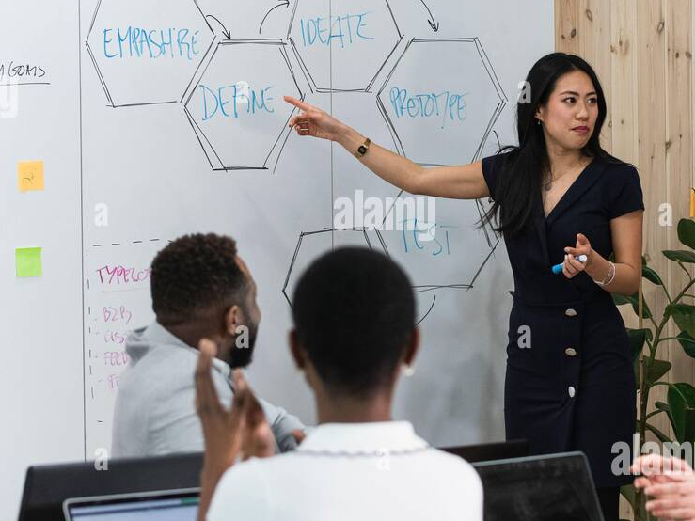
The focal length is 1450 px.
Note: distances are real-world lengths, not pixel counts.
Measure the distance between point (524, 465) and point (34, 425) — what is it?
6.37ft

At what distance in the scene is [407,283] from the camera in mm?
1988

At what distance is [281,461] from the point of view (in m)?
1.89

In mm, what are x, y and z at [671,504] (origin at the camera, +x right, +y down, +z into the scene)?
(508, 384, 2269)

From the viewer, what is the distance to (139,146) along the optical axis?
4.15 m

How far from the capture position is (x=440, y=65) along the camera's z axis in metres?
4.60

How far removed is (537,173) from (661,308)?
84 centimetres

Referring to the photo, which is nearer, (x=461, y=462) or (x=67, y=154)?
(x=461, y=462)

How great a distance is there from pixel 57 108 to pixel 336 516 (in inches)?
96.5

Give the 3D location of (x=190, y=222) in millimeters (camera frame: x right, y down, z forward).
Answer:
(-456, -111, 4228)

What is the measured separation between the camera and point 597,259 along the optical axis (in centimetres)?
382

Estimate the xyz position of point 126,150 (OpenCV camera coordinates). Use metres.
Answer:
(-0.63, -0.31, 4.13)

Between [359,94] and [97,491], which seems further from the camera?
[359,94]

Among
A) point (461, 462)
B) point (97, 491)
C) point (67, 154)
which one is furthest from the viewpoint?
point (67, 154)

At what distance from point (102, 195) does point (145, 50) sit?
0.43 meters

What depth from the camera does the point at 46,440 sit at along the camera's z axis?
405 centimetres

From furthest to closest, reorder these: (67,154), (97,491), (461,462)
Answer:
(67,154) → (97,491) → (461,462)

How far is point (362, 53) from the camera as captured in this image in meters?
4.46

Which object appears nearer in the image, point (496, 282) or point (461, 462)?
point (461, 462)

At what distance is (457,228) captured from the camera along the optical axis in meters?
4.66

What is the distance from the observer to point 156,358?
8.86ft

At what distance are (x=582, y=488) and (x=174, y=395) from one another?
0.76m

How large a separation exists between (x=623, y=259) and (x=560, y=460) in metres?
1.61
